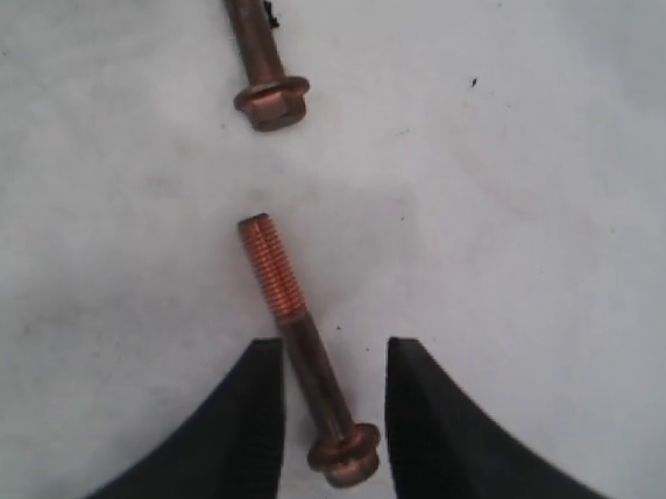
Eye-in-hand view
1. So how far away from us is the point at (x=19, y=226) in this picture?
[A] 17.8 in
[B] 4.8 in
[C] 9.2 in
B
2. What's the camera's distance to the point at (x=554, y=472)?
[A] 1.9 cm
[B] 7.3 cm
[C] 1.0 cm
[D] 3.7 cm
B
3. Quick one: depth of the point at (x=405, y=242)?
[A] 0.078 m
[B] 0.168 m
B
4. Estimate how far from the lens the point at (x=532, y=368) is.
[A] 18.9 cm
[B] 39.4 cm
A
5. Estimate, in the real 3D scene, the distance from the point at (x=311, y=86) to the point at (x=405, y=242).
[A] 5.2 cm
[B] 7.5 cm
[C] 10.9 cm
A
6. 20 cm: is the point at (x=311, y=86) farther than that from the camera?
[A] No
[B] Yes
A
